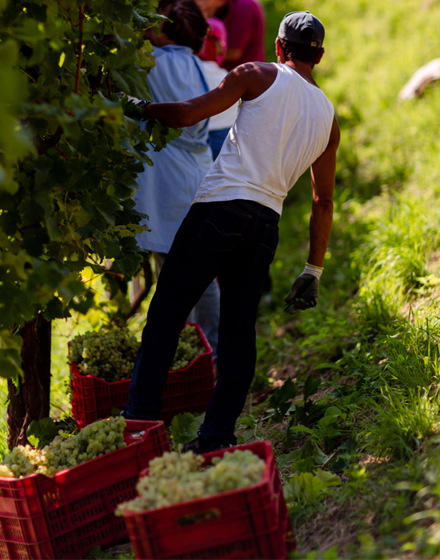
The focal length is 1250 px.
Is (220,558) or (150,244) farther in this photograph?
(150,244)

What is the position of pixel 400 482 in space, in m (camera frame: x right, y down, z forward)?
(0.61, 0.68, 4.19)

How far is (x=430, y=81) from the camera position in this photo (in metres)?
13.2

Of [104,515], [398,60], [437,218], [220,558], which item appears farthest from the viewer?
[398,60]

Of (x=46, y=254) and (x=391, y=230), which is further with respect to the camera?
(x=391, y=230)

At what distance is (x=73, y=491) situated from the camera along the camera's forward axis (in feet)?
13.8

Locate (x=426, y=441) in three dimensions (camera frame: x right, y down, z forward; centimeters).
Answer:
(76, 59, 459)

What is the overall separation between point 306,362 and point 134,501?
14.0 feet

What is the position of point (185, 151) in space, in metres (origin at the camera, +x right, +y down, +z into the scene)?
(-0.19, -0.72, 6.95)

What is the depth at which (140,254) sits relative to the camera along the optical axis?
18.5 ft

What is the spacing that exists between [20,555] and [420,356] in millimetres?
2185

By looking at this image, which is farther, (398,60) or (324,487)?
(398,60)

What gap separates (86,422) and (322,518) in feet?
6.42

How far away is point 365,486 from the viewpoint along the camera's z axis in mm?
4402

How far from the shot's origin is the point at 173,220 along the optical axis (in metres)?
6.75

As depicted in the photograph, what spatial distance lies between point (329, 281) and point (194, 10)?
3708 millimetres

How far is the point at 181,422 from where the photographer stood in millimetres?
5547

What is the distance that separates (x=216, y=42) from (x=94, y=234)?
3.54 meters

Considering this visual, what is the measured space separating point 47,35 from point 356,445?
6.94 ft

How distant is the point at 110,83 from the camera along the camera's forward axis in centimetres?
522

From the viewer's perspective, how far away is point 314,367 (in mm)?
7172

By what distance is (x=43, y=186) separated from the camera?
4.10 m

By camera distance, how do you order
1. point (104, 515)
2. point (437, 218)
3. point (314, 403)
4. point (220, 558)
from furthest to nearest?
point (437, 218), point (314, 403), point (104, 515), point (220, 558)
